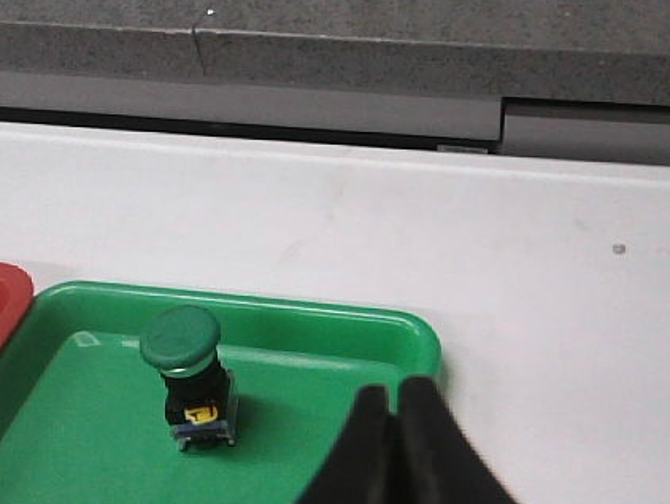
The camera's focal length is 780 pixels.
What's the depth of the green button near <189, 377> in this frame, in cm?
Maybe 38.7 centimetres.
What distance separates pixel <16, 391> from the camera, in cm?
45.8 centimetres.
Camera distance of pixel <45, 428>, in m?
Somewhere near 0.447 metres.
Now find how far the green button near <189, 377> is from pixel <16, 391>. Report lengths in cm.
About 13.0 centimetres.
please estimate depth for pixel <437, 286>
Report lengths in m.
That's 0.500 metres.
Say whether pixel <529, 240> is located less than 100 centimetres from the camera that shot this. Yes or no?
yes
